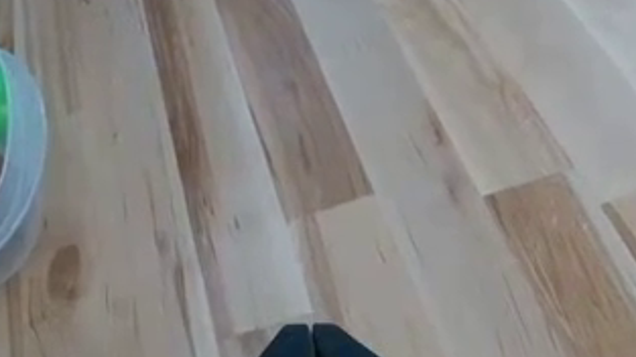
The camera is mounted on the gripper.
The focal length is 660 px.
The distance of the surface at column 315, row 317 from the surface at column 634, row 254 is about 13.5 cm.
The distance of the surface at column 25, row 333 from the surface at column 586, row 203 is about 26.0 cm.
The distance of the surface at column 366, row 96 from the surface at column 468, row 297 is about 12.6 cm.
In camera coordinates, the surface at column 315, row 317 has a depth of 28.1 cm.
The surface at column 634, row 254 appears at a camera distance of 28.5 cm.
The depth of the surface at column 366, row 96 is 35.7 cm.
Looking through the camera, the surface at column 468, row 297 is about 28.0 cm away.
